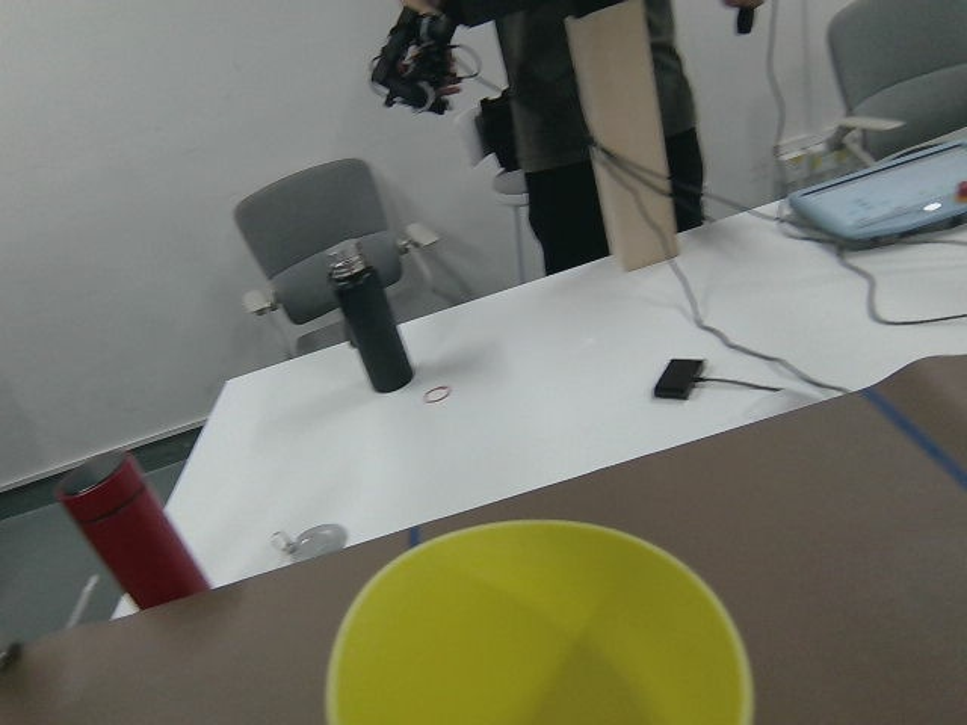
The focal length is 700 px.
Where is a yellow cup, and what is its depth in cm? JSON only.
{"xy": [515, 623], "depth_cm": 17.0}
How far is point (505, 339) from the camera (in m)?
1.027
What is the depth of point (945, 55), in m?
1.489
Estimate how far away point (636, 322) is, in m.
0.944
